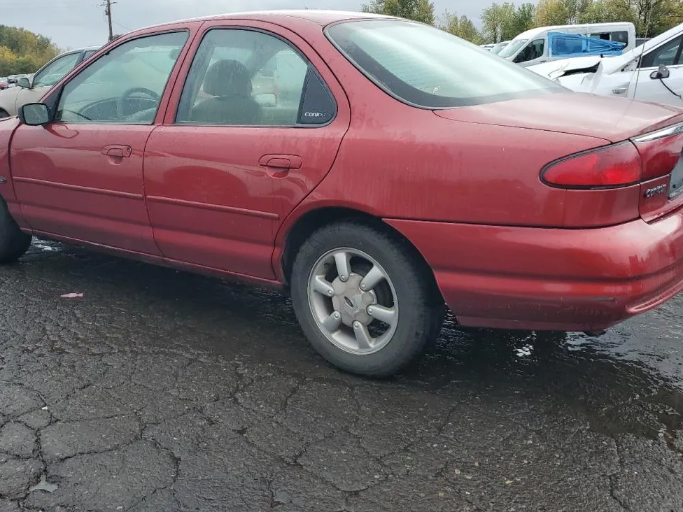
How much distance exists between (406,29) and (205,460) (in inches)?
92.3

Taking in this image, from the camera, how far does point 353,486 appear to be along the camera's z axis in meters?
2.45

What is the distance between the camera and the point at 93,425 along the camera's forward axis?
2833mm

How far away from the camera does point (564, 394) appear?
3.08 meters

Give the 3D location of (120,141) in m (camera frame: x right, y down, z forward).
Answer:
(-1.17, -0.60, 3.86)

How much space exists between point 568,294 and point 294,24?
70.0 inches

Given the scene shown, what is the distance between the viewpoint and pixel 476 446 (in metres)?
2.69

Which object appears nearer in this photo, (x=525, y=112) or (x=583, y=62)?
(x=525, y=112)

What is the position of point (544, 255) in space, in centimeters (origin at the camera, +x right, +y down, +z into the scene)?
(72, 0, 265)

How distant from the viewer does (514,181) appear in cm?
266

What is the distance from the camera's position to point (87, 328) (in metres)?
3.86

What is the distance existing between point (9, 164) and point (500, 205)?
323 cm

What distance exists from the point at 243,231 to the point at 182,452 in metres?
1.13

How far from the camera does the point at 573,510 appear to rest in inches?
91.1

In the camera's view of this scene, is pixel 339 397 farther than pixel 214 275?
No

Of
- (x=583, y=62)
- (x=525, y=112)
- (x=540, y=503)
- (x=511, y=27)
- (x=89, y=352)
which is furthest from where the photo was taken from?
(x=511, y=27)

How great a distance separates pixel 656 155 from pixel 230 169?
5.84 ft

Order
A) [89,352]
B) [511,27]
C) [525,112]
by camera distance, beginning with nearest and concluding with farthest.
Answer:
[525,112] < [89,352] < [511,27]

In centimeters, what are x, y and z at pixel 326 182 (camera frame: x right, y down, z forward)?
(-6, -31, 307)

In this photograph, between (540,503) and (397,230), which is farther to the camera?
(397,230)

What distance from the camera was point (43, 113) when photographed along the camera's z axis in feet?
14.1

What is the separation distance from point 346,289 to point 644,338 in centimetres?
158

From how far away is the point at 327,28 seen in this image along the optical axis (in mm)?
3401
